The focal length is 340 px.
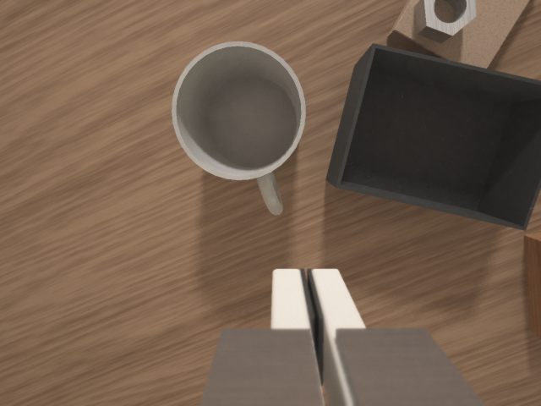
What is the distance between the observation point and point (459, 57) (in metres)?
0.291

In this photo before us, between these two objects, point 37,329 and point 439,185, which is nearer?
point 439,185

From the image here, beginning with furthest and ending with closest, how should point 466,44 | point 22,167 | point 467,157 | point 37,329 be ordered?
1. point 37,329
2. point 22,167
3. point 467,157
4. point 466,44

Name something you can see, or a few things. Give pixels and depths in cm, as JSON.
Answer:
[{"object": "bin", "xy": [440, 136], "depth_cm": 31.9}, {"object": "mug", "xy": [240, 114], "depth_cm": 32.3}, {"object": "nut", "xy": [438, 28], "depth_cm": 26.9}, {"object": "box", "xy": [469, 39], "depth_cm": 28.8}]

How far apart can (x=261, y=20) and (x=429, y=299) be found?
317 mm

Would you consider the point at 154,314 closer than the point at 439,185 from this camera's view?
No

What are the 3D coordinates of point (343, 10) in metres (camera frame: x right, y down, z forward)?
(0.066, -0.174, 0.308)

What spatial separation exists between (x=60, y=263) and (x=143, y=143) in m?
0.157

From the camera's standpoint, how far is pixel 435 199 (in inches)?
12.92

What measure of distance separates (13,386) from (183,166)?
322 mm

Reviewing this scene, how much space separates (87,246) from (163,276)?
85mm

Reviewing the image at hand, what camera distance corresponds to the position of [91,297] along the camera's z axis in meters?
0.364

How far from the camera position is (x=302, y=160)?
33.1cm

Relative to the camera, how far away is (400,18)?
0.290m

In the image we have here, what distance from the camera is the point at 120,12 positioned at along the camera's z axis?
1.039ft

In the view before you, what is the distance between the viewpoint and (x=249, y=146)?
1.073 ft

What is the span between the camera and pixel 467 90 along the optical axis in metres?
0.304

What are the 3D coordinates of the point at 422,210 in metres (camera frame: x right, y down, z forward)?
(0.148, 0.007, 0.334)
